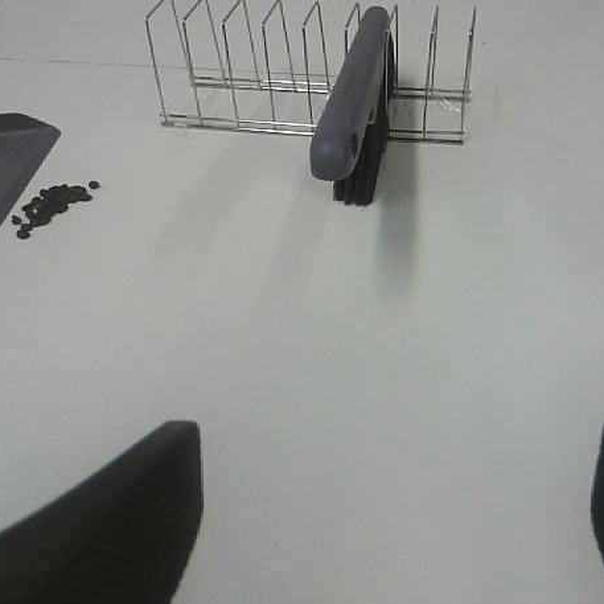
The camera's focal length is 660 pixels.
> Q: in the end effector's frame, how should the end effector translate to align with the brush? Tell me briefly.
25mm to the left and 30mm up should do it.
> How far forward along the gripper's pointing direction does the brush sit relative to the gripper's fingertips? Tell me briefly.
Approx. 365mm.
